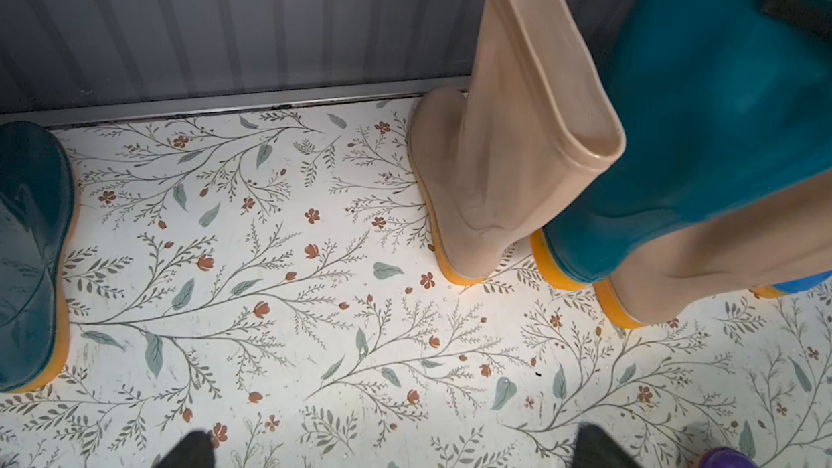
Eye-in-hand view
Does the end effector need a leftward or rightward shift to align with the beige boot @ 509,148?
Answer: right
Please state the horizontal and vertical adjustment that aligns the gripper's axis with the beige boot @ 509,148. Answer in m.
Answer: right: 0.083 metres; down: 0.029 metres
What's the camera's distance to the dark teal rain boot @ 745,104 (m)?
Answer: roughly 0.252 metres
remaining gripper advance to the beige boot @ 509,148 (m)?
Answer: roughly 0.233 metres
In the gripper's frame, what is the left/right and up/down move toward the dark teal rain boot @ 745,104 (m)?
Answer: right: 0.199 metres; up: 0.016 metres
